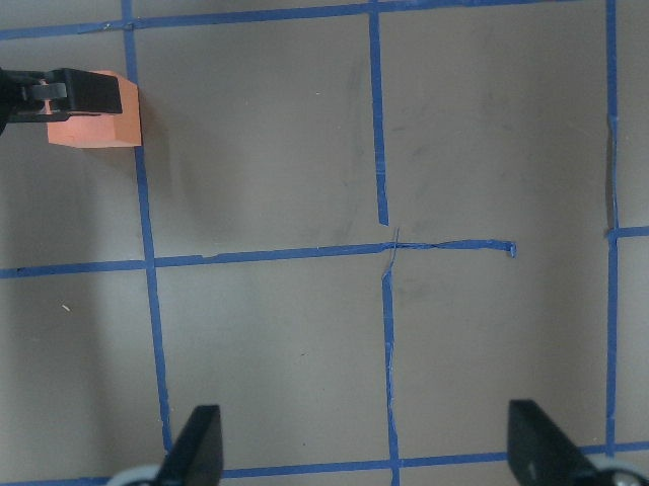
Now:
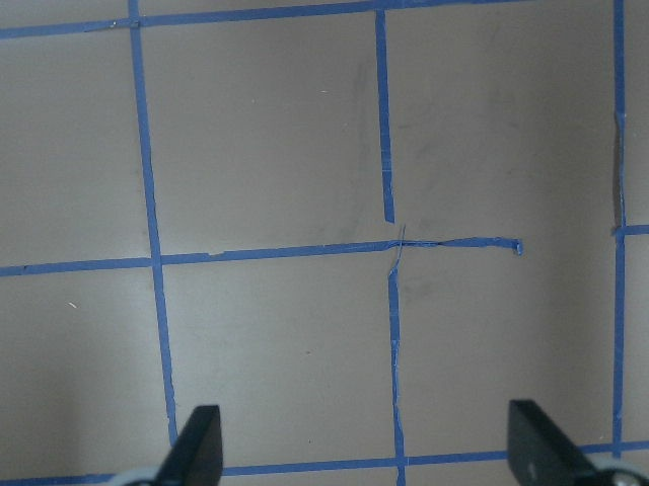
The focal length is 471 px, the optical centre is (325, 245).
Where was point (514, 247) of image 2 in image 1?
[508, 249]
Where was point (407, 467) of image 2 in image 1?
[401, 469]
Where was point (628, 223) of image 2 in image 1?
[621, 225]
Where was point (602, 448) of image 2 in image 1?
[597, 449]
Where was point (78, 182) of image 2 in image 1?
[71, 185]
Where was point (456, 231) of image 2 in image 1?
[450, 233]
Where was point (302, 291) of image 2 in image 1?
[296, 293]
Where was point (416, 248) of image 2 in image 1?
[410, 250]
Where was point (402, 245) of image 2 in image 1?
[396, 247]
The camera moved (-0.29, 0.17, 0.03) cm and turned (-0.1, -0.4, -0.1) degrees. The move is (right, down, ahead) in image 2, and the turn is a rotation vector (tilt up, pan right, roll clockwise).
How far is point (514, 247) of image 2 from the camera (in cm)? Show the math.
Same point in image 1: (508, 249)
Lens distortion: small
With the camera's turn undone = (508, 249) rotated by (0.1, 0.4, 0.1) degrees = (512, 249)
Parallax in x = 512 − 514 = -2 px, too small to triangulate
Depth by eye ≈ 48.8 cm
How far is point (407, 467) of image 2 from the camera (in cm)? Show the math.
Same point in image 1: (401, 469)
Lens distortion: small
With the camera's turn undone = (401, 469) rotated by (0.1, 0.4, 0.1) degrees = (404, 468)
Parallax in x = 404 − 407 = -3 px, too small to triangulate
Depth by eye ≈ 51.6 cm
